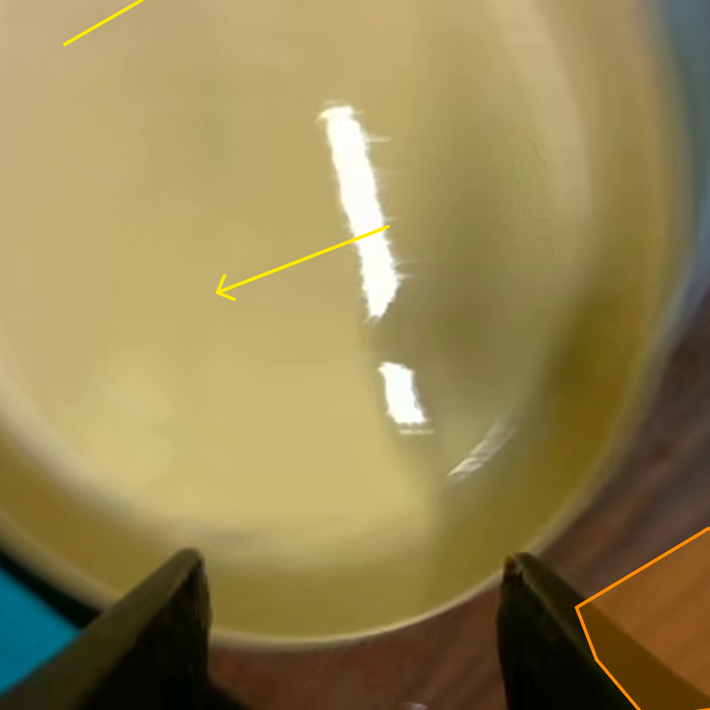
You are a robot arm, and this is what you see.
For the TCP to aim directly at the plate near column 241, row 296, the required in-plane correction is 2.9 centimetres left and 1.6 centimetres up.
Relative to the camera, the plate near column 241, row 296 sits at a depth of 16.5 centimetres.
